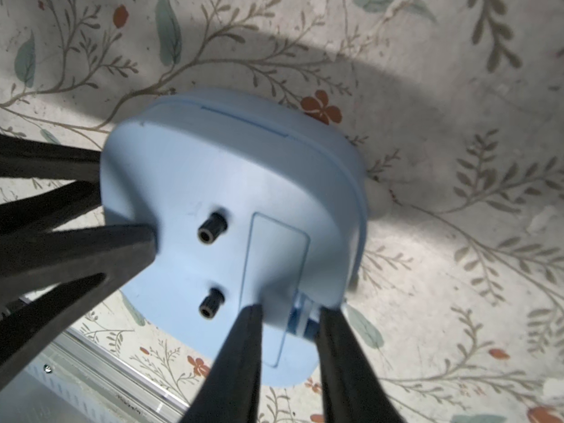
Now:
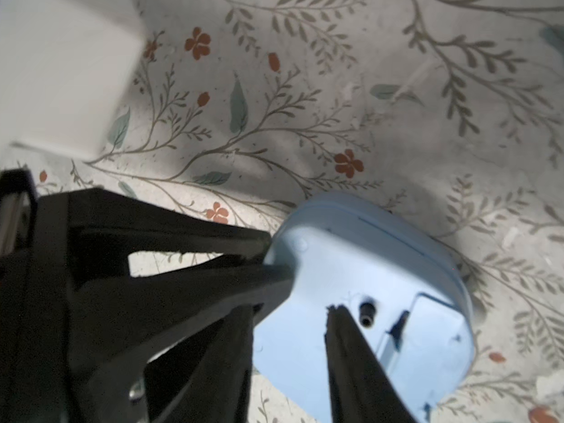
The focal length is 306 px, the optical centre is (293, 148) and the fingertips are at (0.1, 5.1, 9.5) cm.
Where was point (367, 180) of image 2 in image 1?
[345, 135]
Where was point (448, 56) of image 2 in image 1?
out of view
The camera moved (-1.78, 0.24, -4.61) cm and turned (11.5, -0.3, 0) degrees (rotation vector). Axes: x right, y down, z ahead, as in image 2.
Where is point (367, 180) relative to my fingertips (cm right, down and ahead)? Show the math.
In image 1: (345, 135)
Lens distortion: small
Corrected for the turn = (345, 135) rotated by (-11.5, 0.3, 0) degrees = (347, 197)
Shift in x = 347 - 367 = -20 px
Pixels from centre = 347 - 293 = 54 px
Depth = (focal length · move right - pixels from centre · move ahead) / shift = (306 · (-1.78) - 54 · (-4.61)) / (-20) = (-544.68 - (-248.94)) / (-20) = -295.74 / (-20) = 14.8 cm
Right of the camera = (x - centre x) · depth / focal length = (367 - 293) · 14.8 / 306 = 3.6 cm
Down from the camera = (y - centre y) · depth / focal length = (180 - 148) · 14.8 / 306 = 1.5 cm
Offset = (right, down, depth) - fingertips = (3.6, 1.5, 14.8) - (0.1, 5.1, 9.5) = (3.5, -3.6, 5.3) cm
Between the fingers? no
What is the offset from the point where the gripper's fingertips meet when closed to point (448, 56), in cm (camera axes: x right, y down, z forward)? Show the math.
In image 1: out of view, so can't triangulate
Estimated depth ≈ 13.2 cm
Right of the camera ≈ 6.7 cm
Down from the camera ≈ -3.7 cm
Offset = (right, down, depth) - fingertips = (6.7, -3.7, 13.2) - (0.1, 5.1, 9.5) = (6.6, -8.8, 3.7) cm
Between the fingers? no
